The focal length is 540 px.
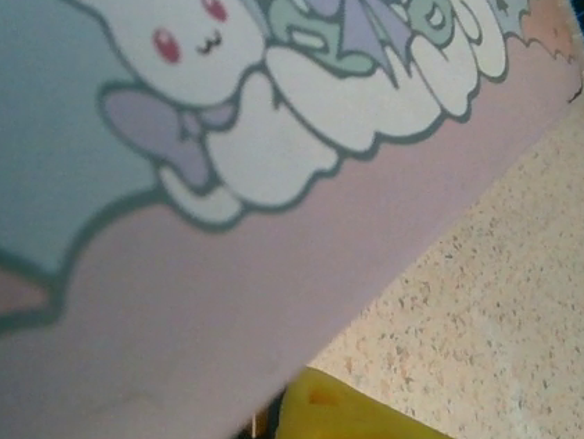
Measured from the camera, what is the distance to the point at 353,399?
0.080m

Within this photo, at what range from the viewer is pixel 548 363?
0.824ft

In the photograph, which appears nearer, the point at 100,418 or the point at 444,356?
the point at 100,418

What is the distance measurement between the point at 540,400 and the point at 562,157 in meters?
0.180

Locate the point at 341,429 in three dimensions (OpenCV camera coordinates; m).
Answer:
(0.006, 0.027, 0.072)

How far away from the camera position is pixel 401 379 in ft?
0.554

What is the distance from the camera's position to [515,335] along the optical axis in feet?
0.771

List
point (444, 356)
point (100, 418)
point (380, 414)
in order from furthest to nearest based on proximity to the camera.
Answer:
point (444, 356) → point (380, 414) → point (100, 418)

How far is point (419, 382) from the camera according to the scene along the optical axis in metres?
0.176

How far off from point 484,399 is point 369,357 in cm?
6.7

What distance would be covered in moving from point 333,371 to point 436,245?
8.0 centimetres

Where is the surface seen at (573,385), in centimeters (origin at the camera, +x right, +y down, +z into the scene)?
(13.1, 7.7, 26.5)

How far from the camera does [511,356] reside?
22.7cm

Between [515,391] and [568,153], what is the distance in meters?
0.207

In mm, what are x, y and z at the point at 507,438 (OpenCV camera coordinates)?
(78, 80, 206)

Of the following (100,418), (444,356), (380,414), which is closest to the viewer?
(100,418)

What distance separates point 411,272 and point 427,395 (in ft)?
0.130

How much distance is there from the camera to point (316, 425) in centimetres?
7.2

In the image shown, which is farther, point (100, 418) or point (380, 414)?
point (380, 414)

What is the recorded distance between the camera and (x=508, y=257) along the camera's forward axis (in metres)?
0.252

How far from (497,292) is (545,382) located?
48 millimetres

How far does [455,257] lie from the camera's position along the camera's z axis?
0.708 ft
